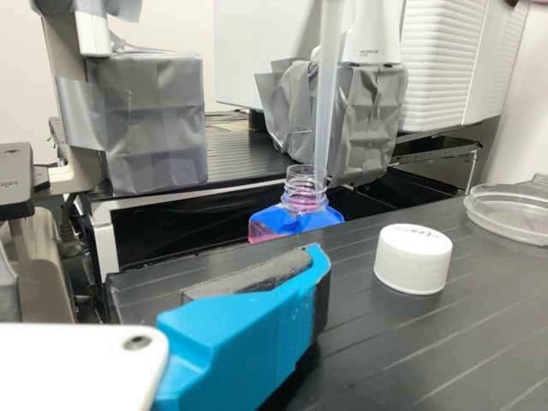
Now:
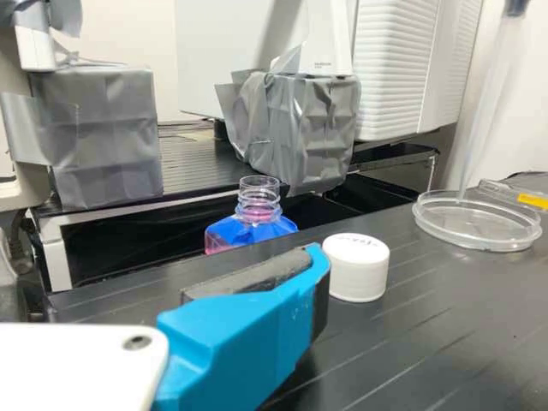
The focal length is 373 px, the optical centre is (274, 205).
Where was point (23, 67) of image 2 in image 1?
[82, 52]
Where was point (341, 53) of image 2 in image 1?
[389, 40]
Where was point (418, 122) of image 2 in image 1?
[463, 113]
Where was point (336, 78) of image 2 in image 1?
[384, 66]
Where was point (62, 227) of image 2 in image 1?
[112, 211]
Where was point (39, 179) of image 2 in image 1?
[92, 164]
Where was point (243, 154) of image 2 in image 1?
[281, 144]
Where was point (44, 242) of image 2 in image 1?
[95, 226]
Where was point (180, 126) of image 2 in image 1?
[214, 116]
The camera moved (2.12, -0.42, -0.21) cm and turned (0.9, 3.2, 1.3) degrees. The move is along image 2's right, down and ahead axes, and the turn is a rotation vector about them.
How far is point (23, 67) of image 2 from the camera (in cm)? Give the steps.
Same point in image 1: (82, 52)
Lens distortion: small
With the camera's turn undone = (82, 52) rotated by (-0.9, -3.2, -1.3) degrees = (53, 59)
Shift in x = 53 - 23 = 30 px
Pixels from centre = 53 - 274 = -221 px
Depth = (focal length * move right - pixels from centre * move ahead) / shift = (373 * 2.12 - (-221) * (-0.21)) / 30 = (790.76 - 46.41) / 30 = 744.35 / 30 = 24.8 cm
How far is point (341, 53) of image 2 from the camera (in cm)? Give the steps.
Same point in image 1: (389, 40)
Lens distortion: small
With the camera's turn undone = (389, 40) rotated by (-0.9, -3.2, -1.3) degrees = (362, 47)
Shift in x = 362 - 341 = 21 px
Pixels from centre = 362 - 274 = 88 px
Depth = (focal length * move right - pixels from centre * move ahead) / shift = (373 * 2.12 - 88 * (-0.21)) / 21 = (790.76 - (-18.48)) / 21 = 809.24 / 21 = 38.5 cm
